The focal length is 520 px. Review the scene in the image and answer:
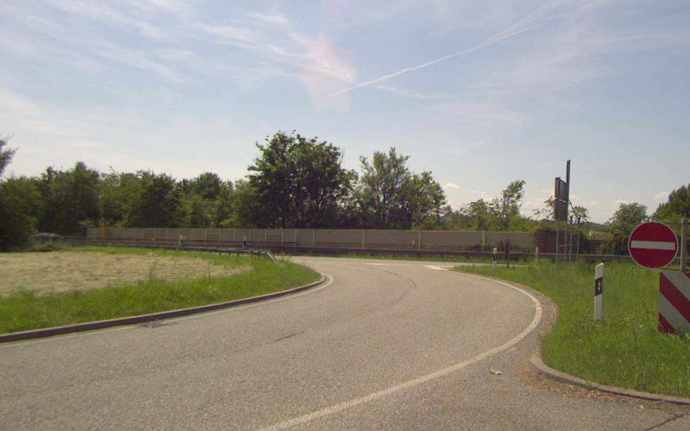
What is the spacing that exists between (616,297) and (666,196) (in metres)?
53.5

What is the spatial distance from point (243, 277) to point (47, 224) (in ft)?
240

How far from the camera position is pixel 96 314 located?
28.4ft

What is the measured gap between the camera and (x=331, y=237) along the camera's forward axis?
43765mm

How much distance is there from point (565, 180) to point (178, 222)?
51.4 m

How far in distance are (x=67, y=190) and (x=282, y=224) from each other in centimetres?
3542

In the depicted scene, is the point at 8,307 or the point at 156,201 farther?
the point at 156,201

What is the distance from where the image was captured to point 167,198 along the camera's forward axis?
2505 inches

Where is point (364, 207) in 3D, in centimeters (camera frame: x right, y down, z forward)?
(186, -72, 4771)

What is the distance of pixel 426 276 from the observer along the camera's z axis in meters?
17.7

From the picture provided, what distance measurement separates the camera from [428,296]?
39.7ft

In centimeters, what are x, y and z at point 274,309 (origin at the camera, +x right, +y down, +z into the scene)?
(-130, 169, 985)

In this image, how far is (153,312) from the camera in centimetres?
897

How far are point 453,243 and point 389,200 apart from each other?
45.0 feet

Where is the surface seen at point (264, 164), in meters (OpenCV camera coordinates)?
(-7.35, -4.54, 48.84)

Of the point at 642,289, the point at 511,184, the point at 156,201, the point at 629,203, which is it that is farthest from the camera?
the point at 156,201

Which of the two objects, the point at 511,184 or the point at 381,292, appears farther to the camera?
the point at 511,184

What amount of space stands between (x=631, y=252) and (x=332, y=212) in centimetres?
3960

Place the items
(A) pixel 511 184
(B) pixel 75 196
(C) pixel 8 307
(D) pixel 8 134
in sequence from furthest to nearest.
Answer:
1. (B) pixel 75 196
2. (A) pixel 511 184
3. (D) pixel 8 134
4. (C) pixel 8 307

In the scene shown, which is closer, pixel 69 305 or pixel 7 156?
pixel 69 305

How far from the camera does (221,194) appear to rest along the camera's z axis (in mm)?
71289

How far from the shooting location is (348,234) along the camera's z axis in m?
43.0

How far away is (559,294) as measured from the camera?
1156cm
